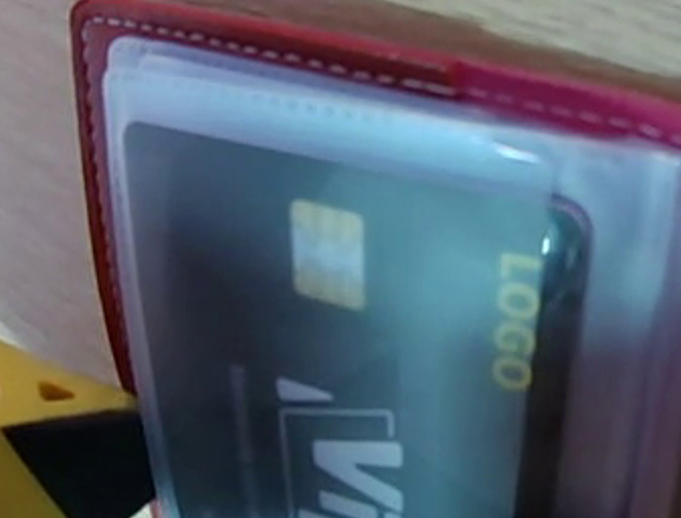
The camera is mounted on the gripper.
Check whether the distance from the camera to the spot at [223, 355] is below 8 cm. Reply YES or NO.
NO
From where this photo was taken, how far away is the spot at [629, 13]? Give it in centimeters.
around 7.0 cm
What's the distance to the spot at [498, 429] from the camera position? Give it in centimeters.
around 8.7 cm
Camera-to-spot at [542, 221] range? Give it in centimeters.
around 7.5 cm
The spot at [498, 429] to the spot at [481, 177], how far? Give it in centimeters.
around 2.7 cm
